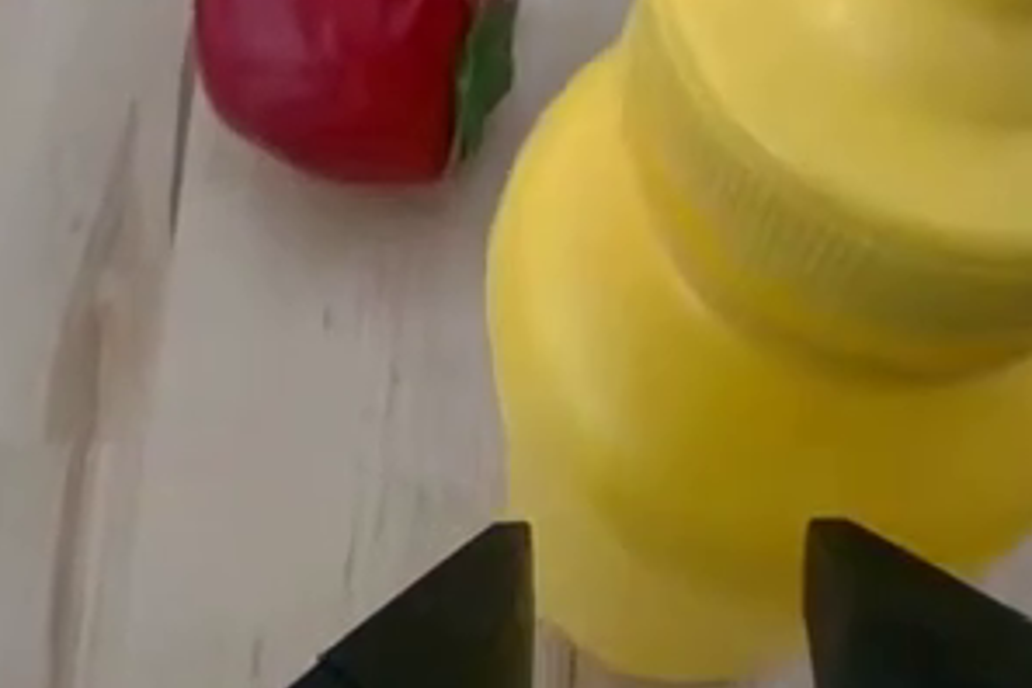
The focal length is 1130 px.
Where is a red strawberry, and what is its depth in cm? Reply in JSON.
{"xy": [352, 1], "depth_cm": 22.1}
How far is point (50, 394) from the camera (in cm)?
24.9
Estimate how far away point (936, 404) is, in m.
0.105
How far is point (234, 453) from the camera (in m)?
0.246
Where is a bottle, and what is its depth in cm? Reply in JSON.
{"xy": [919, 116], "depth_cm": 7.3}
